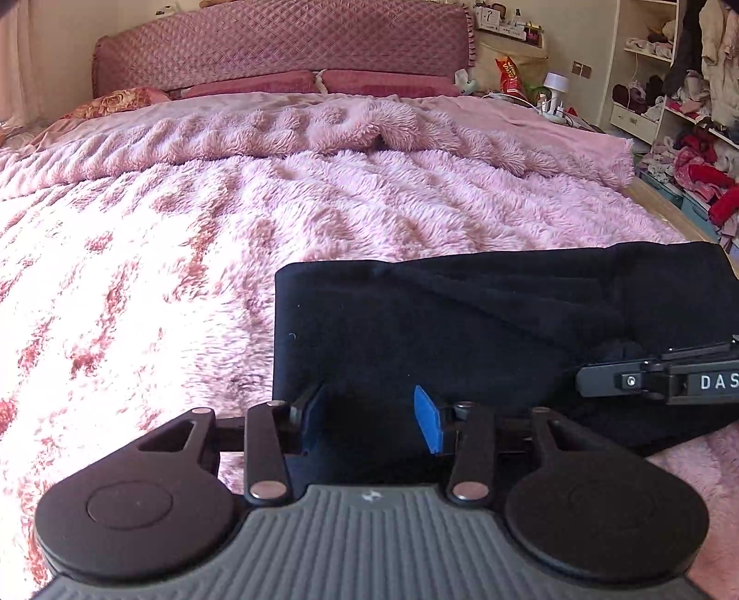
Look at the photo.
Input: Who's farther from the camera here, the quilted pink headboard at (277,46) or the fluffy pink blanket at (231,222)?
Output: The quilted pink headboard.
Input: 2200 millimeters: is the lamp at (554,93) farther than that from the camera?
Output: No.
Input: Distance of point (618,158) from the lens in millimeters?
Output: 534 millimeters.
Input: So how far away from us is point (168,147) in this picture in millimeters?
Output: 454 millimeters.
Input: distance from camera to point (508,290) in millimeters?
Output: 210 millimeters.
Input: Which of point (635,276) and point (221,333) is at the front, depth-wise?
Output: Point (221,333).
Input: What is the depth value of point (279,392) in millimeters?
Output: 162 millimeters.
Input: does point (436,273) exceed 110 millimeters in distance from the camera
Output: Yes.
